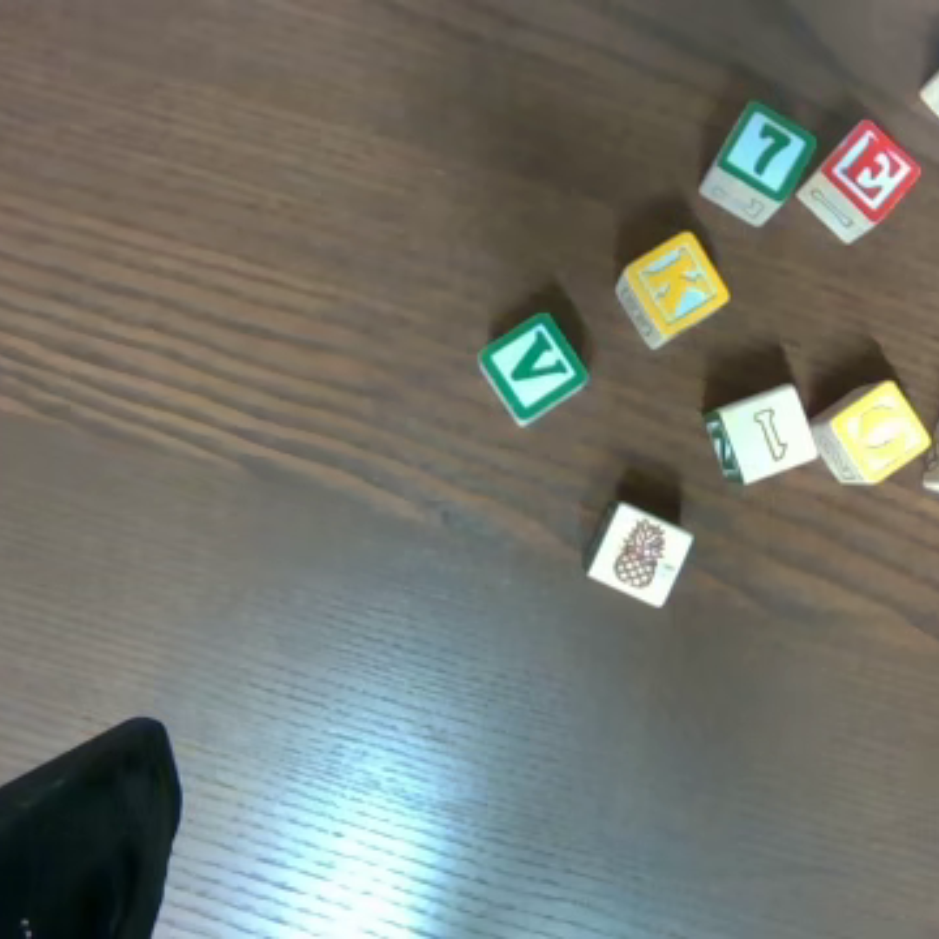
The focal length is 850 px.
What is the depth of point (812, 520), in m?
0.35
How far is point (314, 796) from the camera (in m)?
0.33
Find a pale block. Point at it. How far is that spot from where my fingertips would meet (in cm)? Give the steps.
Where the fingertips would meet: at (568, 769), depth: about 9.5 cm
Pale block: at (637, 551), depth: about 31.0 cm
Ahead = object depth - fingertip depth = 31.0 - 9.5 = 21.5 cm
Right of the fingertips: about 2.3 cm
Down from the fingertips: about -0.4 cm
Straight-line distance = sqrt(ahead^2 + right^2 + down^2) = sqrt(21.5^2 + 2.3^2 + (-0.4)^2) = 21.6 cm
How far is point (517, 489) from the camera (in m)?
0.34
